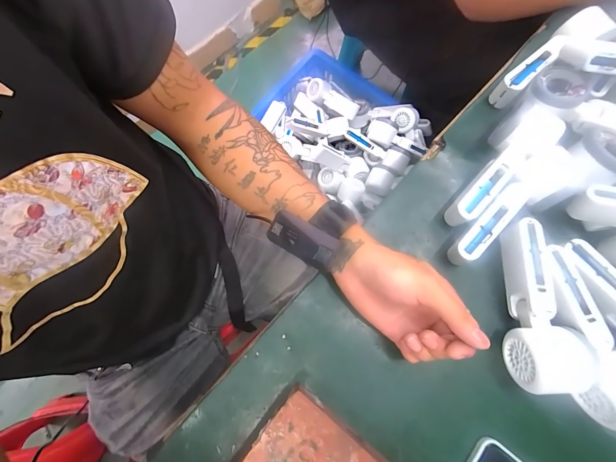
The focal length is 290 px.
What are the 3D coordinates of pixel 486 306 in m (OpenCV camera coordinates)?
(0.197, 0.083, 0.324)

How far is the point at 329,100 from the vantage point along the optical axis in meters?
0.753

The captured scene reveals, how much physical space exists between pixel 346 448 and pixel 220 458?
0.408 ft

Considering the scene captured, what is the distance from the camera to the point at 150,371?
0.427 metres

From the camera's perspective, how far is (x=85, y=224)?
8.50 inches

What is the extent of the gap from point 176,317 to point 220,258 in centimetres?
10.5

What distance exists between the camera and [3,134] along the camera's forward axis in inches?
6.09

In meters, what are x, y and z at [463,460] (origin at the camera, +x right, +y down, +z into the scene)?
(0.150, 0.220, 0.282)

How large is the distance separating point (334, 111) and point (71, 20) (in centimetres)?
63.5

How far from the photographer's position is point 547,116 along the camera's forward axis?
0.327 m

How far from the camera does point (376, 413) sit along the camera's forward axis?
296mm

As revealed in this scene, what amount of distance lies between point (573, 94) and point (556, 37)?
0.282 ft

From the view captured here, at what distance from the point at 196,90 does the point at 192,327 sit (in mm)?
322

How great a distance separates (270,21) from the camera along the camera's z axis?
1280mm

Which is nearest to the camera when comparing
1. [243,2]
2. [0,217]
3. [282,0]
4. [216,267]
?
[0,217]

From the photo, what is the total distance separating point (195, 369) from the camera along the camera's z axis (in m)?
0.464

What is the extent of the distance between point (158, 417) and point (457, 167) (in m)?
0.535

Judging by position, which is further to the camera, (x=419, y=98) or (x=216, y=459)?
(x=419, y=98)

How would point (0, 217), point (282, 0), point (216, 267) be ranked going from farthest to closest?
point (282, 0) > point (216, 267) > point (0, 217)

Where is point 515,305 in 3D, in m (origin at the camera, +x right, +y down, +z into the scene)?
(0.216, 0.078, 0.306)

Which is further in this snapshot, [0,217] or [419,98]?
[419,98]

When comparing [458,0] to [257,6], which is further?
[257,6]

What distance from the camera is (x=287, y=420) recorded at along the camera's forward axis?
0.258 metres
